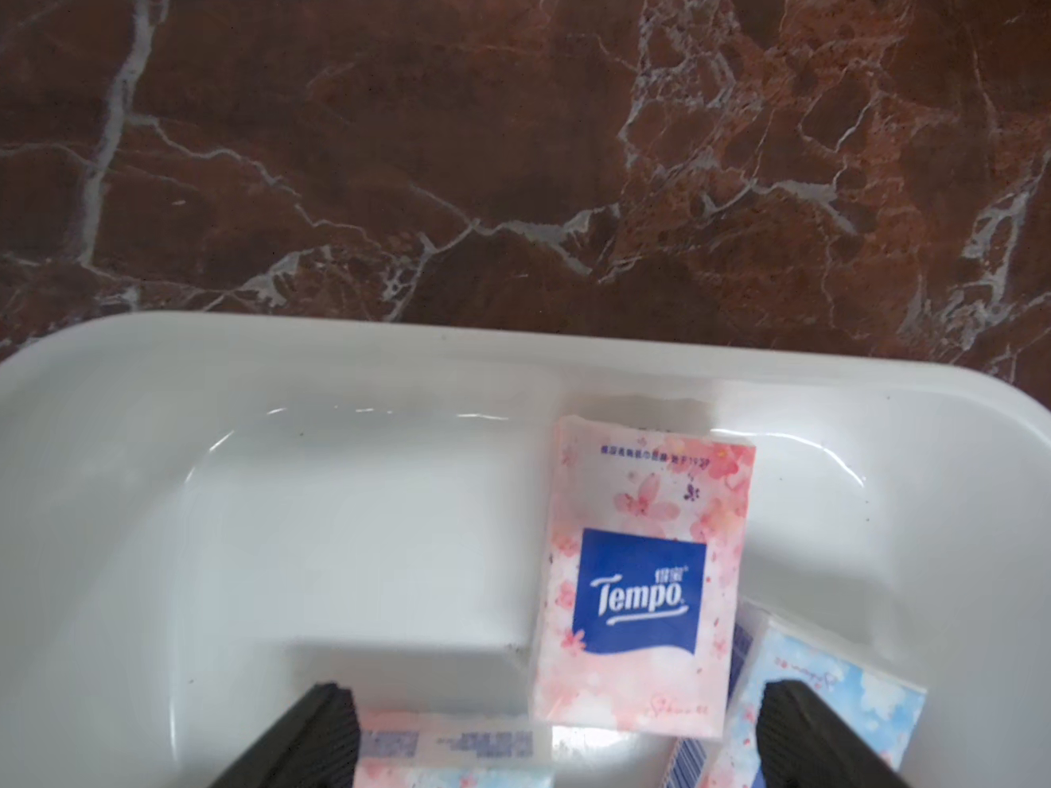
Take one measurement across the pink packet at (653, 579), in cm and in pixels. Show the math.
True size: about 5.1 cm
Endpoints: (545, 567), (737, 589)
Size in pixels = sqrt((737 - 545)^2 + (589 - 567)^2) = 193 px
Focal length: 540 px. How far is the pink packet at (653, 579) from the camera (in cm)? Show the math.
Distance from the camera = focal length * true size / size in pixels = 540 * 5.1 / 193 = 14.3 cm
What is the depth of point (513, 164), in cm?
16.6
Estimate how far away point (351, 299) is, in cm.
16.3
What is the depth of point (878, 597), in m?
0.170
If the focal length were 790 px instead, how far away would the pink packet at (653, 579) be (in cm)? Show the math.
Distance from the camera = focal length * true size / size in pixels = 790 * 5.1 / 193 = 20.9 cm
